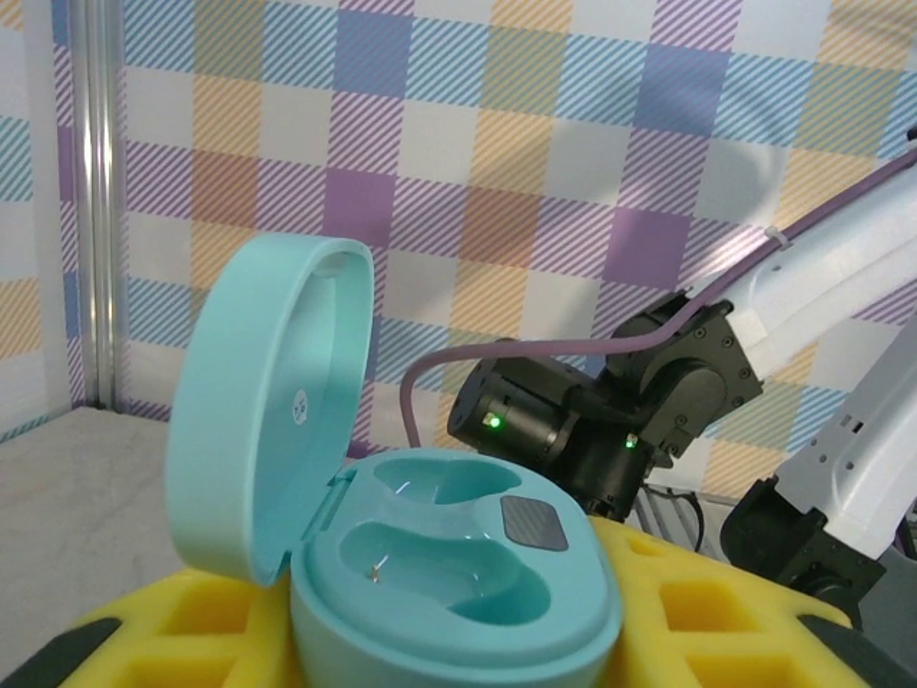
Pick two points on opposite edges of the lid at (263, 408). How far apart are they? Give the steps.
True size ≈ 4.2 cm
Edge pixels: (223, 573), (307, 236)
Size in pixels = sqrt((307 - 223)^2 + (573 - 236)^2) = 347 px
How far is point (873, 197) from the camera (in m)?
0.317
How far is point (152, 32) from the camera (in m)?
0.675
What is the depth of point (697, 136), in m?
0.628
